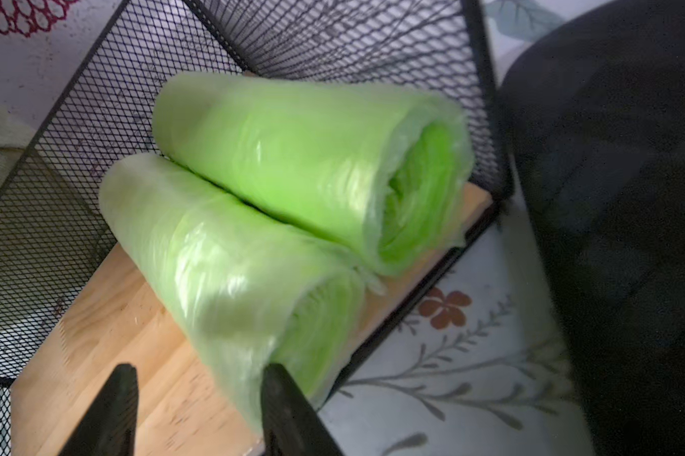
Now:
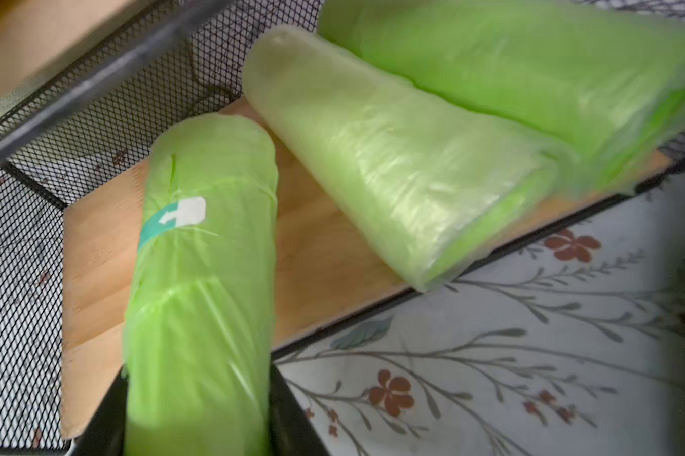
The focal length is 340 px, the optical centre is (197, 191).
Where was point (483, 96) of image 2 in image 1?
[269, 199]
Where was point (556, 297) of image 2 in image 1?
[444, 381]
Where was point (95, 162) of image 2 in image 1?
[39, 318]
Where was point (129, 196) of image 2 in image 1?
[58, 356]
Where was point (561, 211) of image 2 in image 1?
[409, 279]
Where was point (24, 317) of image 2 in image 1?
out of view
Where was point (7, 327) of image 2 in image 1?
out of view
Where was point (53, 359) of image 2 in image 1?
out of view
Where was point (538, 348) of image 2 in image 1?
out of view
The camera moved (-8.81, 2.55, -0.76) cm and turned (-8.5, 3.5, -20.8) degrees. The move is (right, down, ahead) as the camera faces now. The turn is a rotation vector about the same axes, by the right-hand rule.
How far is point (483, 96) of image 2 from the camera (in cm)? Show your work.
In image 1: (269, 199)
Lens distortion: small
Corrected for the turn = (269, 199) rotated by (8.5, -3.5, 20.8) degrees = (250, 171)
Shift in x = 250 − 483 = -233 px
Pixels from centre = 250 − 197 = 53 px
Depth = (focal length × move right − pixels from centre × move ahead) / shift = (340 × (-8.81) − 53 × (-0.76)) / (-233) = (-2995.4 − (-40.28)) / (-233) = -2955.12 / (-233) = 12.7 cm
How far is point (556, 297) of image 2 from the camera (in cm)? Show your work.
In image 1: (444, 381)
Lens distortion: small, but non-square pixels can throw off triangulation
Depth ≈ 13.1 cm
